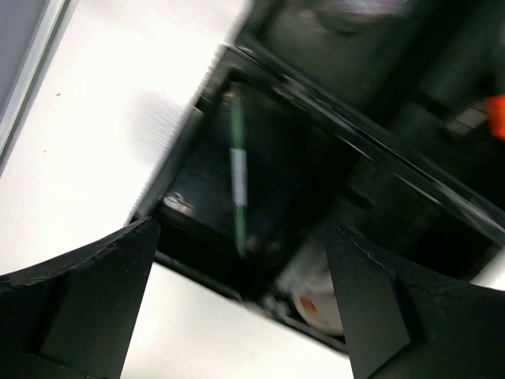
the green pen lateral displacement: 0.8 cm left
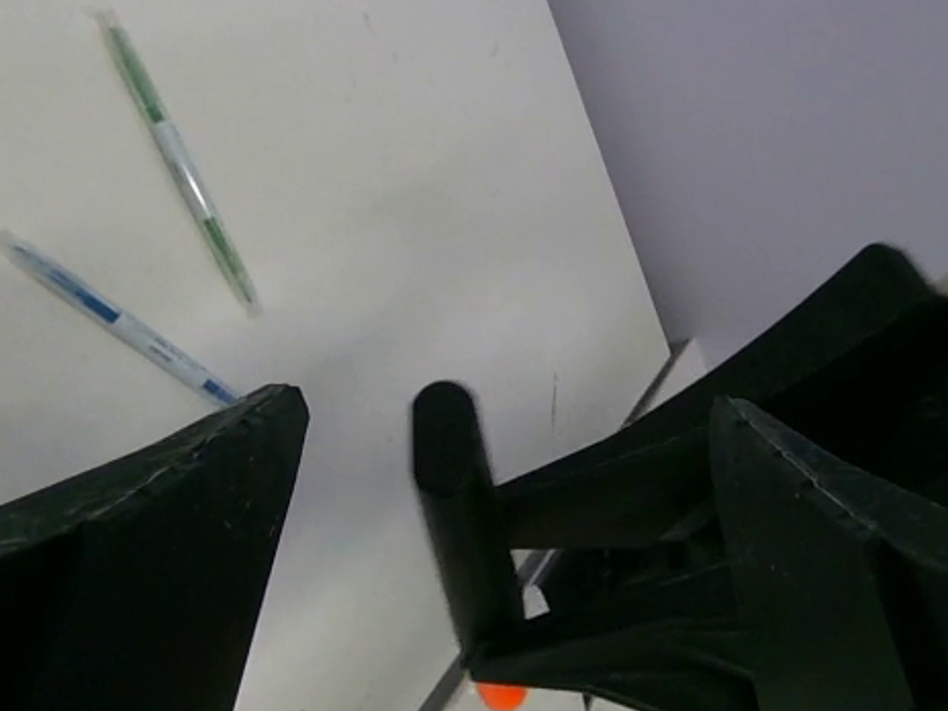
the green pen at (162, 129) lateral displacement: 17.0 cm left
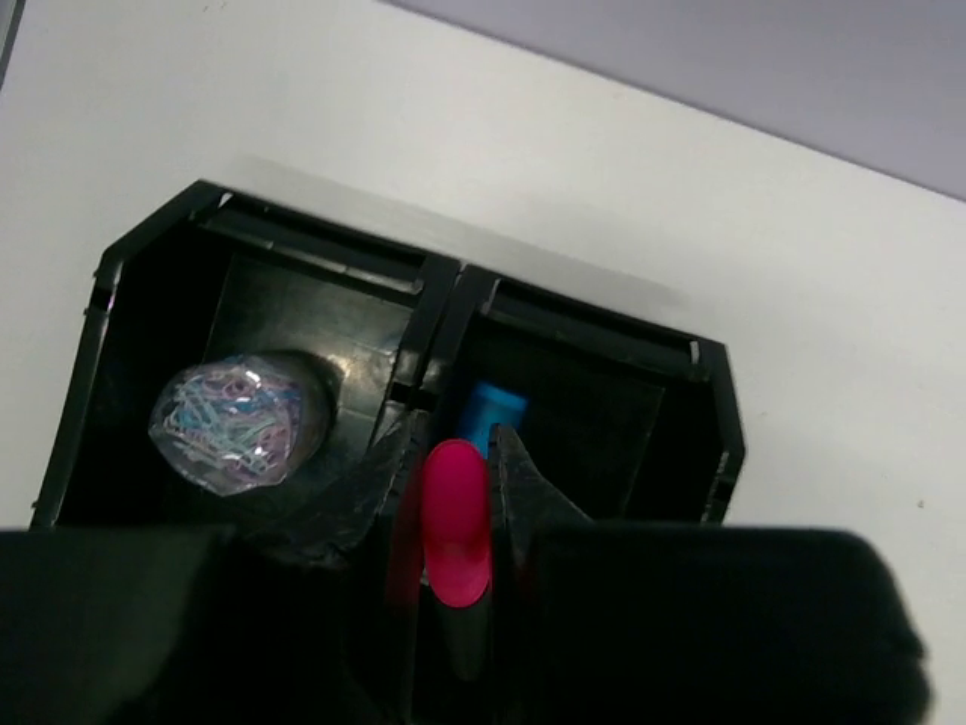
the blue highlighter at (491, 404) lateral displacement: 0.9 cm right
